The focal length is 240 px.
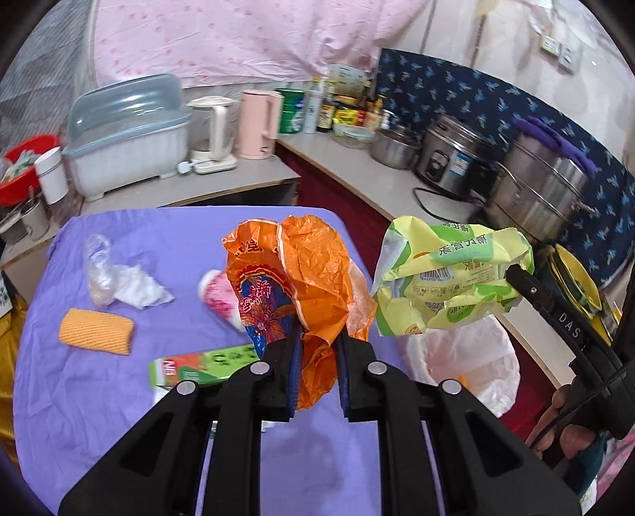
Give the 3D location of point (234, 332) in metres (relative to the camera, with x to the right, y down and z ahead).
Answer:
(-0.116, 0.103, 0.314)

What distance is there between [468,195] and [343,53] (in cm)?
85.5

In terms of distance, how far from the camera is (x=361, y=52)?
86.6 centimetres

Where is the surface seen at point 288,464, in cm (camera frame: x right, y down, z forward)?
(-3.4, 23.5, 20.2)

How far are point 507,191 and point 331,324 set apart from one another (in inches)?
25.73

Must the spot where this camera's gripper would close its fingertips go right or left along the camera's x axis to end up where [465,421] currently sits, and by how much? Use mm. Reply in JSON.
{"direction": "right", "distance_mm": 39}

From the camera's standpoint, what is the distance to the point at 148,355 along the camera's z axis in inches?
9.74

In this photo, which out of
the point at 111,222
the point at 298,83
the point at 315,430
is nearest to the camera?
the point at 315,430

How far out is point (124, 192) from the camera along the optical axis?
0.516 m

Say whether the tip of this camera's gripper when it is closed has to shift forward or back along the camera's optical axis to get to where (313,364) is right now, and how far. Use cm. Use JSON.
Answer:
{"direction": "back", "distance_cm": 2.4}

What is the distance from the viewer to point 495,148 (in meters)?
0.708

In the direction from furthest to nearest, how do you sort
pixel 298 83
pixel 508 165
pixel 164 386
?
1. pixel 298 83
2. pixel 508 165
3. pixel 164 386

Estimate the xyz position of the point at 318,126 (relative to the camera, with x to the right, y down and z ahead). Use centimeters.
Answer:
(-0.2, -57.6, 96.0)

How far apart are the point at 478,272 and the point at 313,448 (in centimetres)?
25.7

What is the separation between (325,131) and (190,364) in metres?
1.026

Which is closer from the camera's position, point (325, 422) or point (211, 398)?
point (211, 398)

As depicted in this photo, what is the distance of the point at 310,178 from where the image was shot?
2.785 ft

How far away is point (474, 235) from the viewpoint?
168 mm

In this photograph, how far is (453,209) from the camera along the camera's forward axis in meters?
0.689

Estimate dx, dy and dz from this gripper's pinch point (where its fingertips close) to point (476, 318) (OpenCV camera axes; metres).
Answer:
(0.131, 0.015, 0.037)

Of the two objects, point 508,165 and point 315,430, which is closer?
point 315,430

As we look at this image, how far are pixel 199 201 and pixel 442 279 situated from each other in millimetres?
607

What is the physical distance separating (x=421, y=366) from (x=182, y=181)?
2.377 ft

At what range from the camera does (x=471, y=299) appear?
16.2 centimetres

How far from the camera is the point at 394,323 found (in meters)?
0.185

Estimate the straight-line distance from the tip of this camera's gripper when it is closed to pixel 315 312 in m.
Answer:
0.034

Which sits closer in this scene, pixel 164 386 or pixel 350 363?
pixel 350 363
